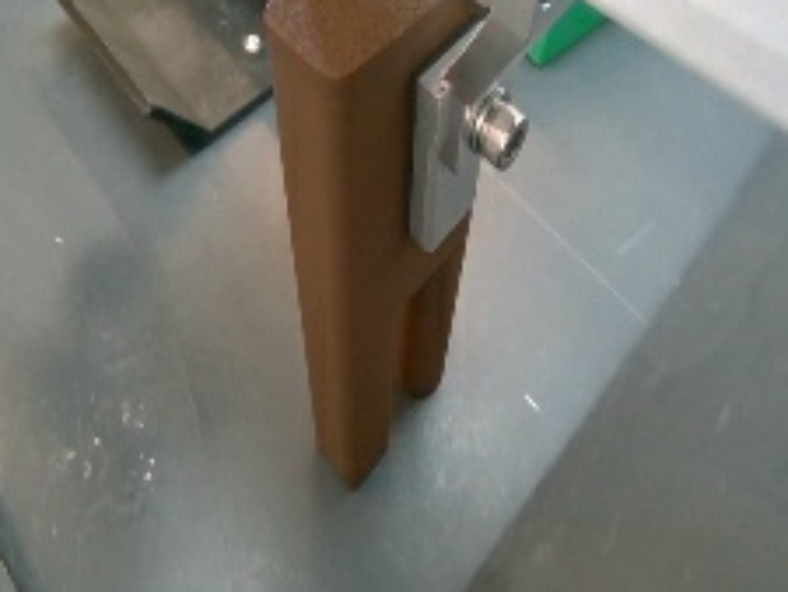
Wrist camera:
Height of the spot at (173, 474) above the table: 0.0 centimeters
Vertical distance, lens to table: 21.7 centimeters
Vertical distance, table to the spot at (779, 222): 3.1 centimeters
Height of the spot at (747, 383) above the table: 4.8 centimeters
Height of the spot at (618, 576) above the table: 4.4 centimeters
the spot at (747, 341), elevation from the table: 4.2 centimeters
